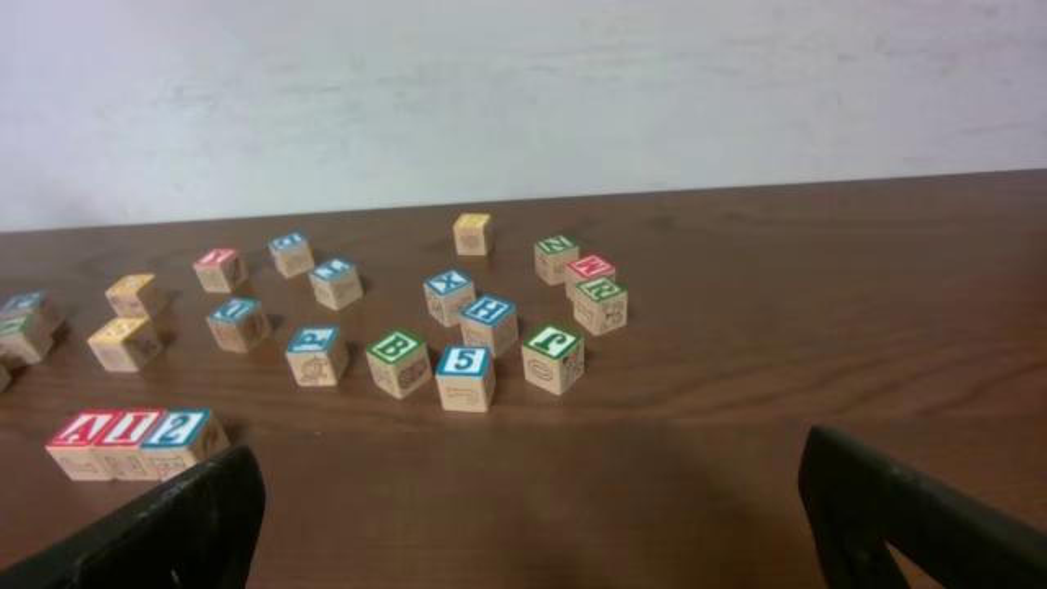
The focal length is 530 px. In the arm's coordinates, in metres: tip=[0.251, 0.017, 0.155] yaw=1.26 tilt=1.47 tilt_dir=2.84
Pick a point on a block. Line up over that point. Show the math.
Block: at (553, 349)
Where the gripper would land: below the image
Gap right in the image ≈ 0.009 m
Gap up in the image ≈ 0.209 m
Image right, in the arm's axes = (cos(yaw), sin(yaw)) = (cos(1.26), sin(1.26)) = (0.306, 0.952)
Image up, in the arm's axes = (-sin(yaw), cos(yaw)) = (-0.952, 0.306)
Move = gap right · image right + gap up · image up = 0.009 · (0.306, 0.952) + 0.209 · (-0.952, 0.306) = (-0.196, 0.073) m
Target = tip + move = (0.251, 0.017) + (-0.196, 0.073) = (0.055, 0.090) m
Length of the move = √((-0.196)² + 0.073²) = 0.209 m
Lined up before the move (within 0.02 m)? 0.209 ≥ 0.02, so no
